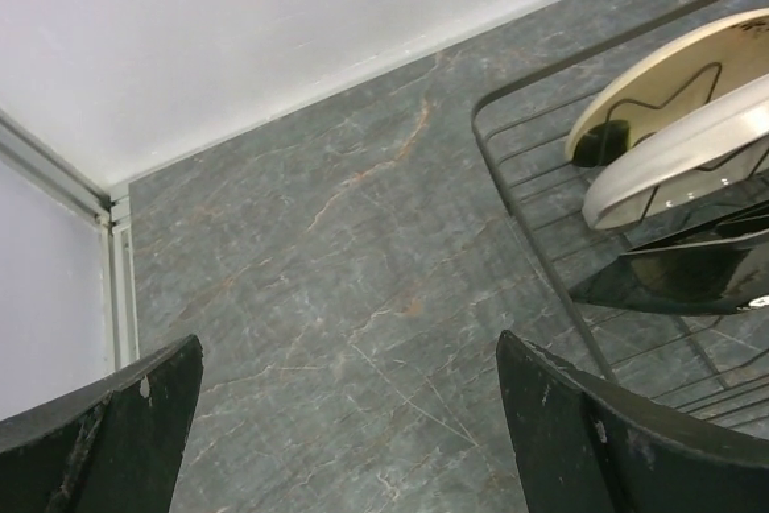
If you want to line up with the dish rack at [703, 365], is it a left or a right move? Right.
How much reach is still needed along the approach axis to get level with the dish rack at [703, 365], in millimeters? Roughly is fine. 101mm.
